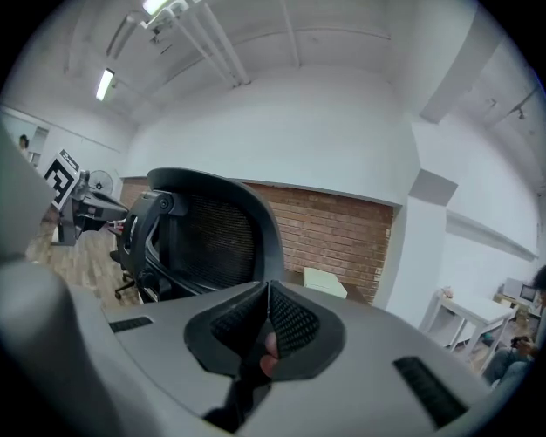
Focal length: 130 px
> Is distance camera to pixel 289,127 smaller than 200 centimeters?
yes
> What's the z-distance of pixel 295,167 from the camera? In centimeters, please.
I'd estimate 102.0 centimeters.
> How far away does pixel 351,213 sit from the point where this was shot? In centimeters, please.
About 99.9 centimeters from the camera.
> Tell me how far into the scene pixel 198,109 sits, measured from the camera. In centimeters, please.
It's about 150.7 centimeters away.
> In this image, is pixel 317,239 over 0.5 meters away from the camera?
yes
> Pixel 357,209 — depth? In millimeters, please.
Depth: 988 millimeters.
